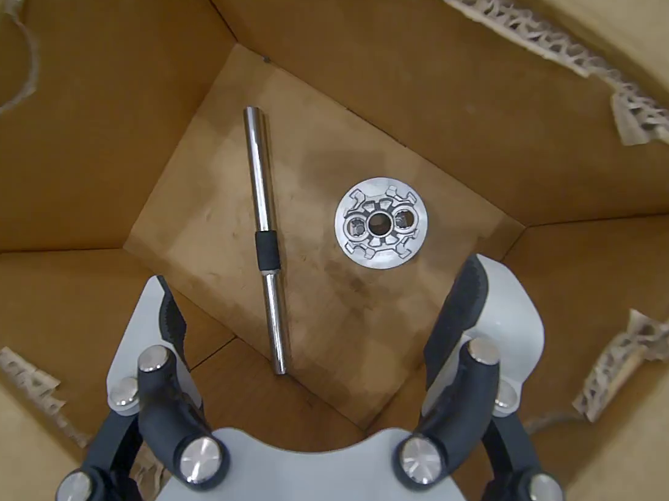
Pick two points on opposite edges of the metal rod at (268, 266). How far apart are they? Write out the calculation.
Physical size ≈ 22.7 cm
Endpoints: (252, 106), (280, 374)
Size in pixels = √((280 − 252)² + (374 − 106)²) = 269 px
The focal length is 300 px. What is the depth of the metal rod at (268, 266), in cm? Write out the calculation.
Depth = focal length × physical size / size in pixels = 300 × 22.7 / 269 = 25.3 cm
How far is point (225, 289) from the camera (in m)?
0.270
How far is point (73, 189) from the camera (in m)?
0.210
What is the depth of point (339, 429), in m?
0.243
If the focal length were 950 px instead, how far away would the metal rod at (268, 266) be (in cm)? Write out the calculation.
Depth = focal length × physical size / size in pixels = 950 × 22.7 / 269 = 80.2 cm
